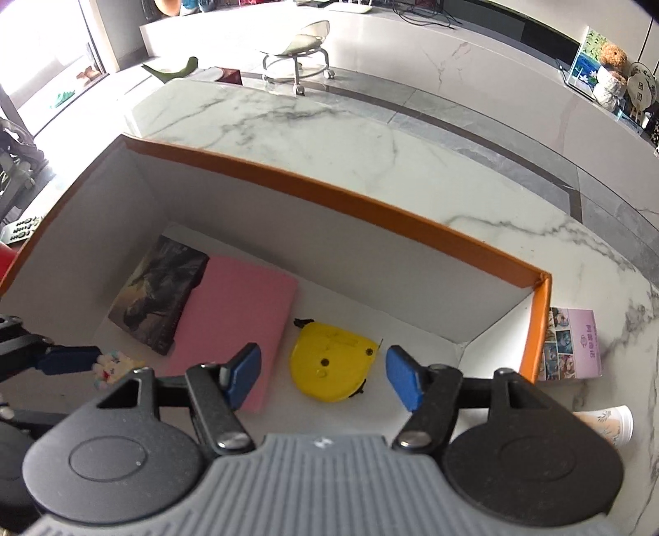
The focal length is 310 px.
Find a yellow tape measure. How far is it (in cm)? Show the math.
Position in the image: (329, 367)
Endpoints: (292, 350), (366, 377)
Size in the image = sqrt((366 - 292)^2 + (377 - 350)^2) = 79 px
Actual size: about 5.1 cm
Depth = focal length * actual size / size in the image = 310 * 5.1 / 79 = 20.0 cm
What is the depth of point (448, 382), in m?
0.083
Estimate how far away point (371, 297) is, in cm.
21.1
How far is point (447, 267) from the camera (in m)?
0.144
